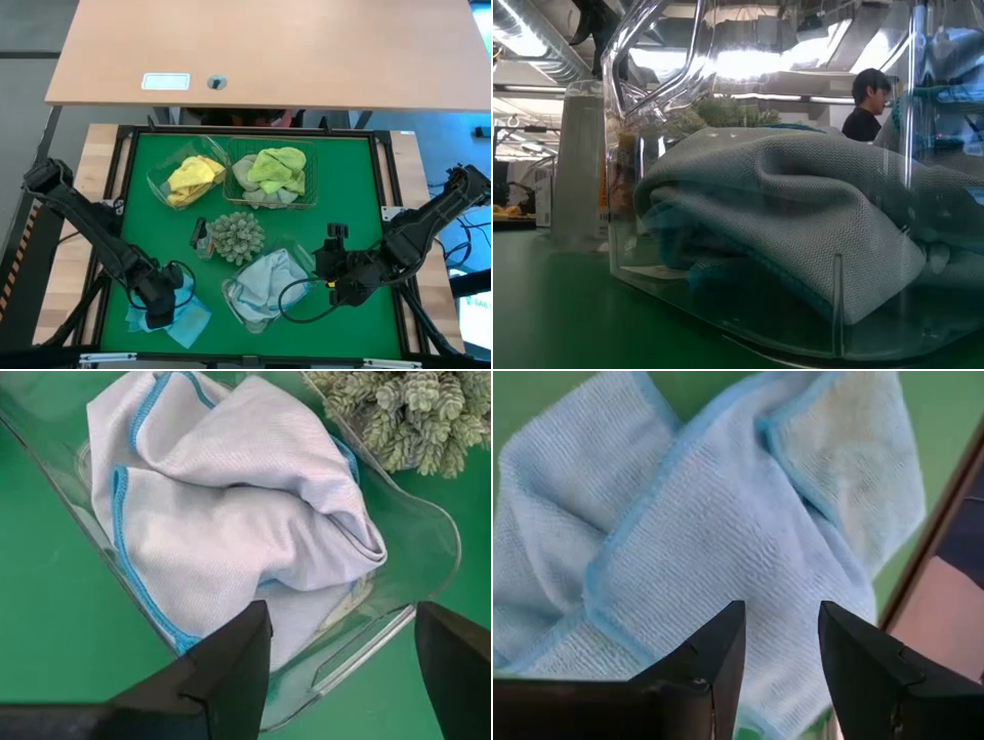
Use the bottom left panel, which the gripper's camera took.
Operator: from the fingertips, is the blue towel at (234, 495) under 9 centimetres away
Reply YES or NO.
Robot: NO
